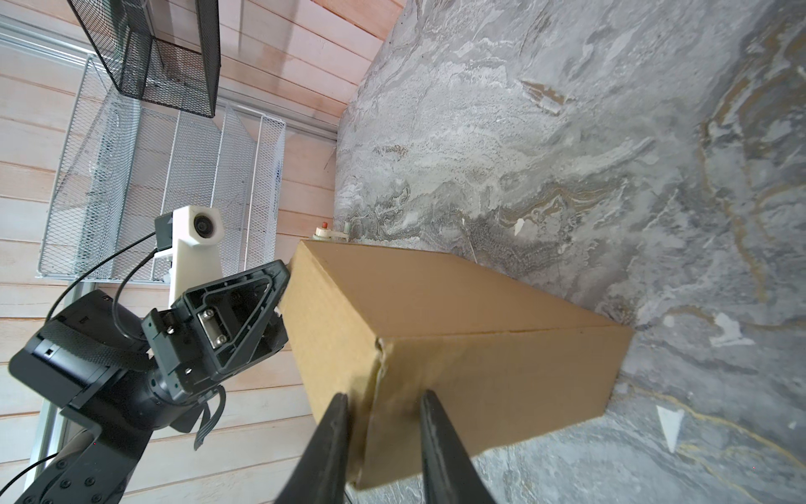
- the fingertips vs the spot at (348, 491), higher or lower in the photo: higher
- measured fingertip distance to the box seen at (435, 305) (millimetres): 43
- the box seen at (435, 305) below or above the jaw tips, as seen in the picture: above
